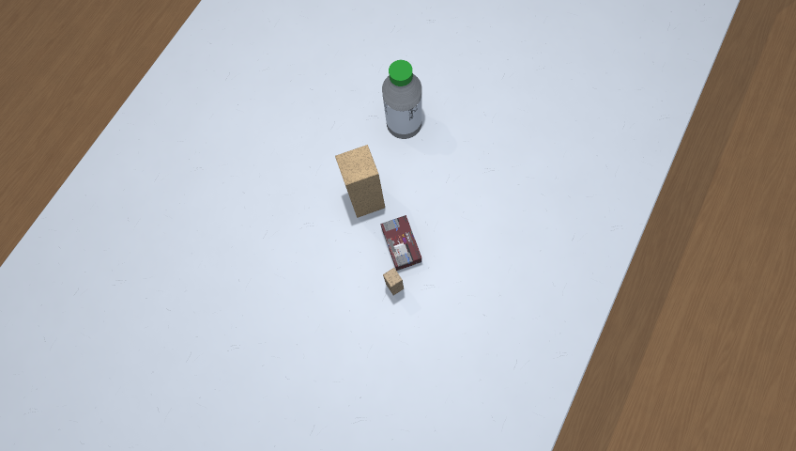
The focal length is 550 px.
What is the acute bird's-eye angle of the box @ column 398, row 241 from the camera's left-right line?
Around 71 degrees
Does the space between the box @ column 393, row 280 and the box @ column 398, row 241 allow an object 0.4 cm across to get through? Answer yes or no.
Yes
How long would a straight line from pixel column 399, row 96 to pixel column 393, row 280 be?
Around 23.4 cm
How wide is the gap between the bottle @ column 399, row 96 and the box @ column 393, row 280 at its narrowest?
Around 20.6 cm
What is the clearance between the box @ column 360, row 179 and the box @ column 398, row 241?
Around 2.7 cm
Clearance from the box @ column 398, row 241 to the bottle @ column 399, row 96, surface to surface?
Around 12.5 cm
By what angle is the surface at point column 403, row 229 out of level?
Around 0 degrees
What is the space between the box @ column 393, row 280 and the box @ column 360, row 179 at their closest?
Around 9.8 cm
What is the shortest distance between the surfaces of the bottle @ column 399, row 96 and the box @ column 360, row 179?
Around 7.6 cm
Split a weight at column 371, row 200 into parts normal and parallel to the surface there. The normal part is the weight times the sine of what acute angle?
Around 0 degrees
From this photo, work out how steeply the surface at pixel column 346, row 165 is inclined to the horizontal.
Around 0 degrees
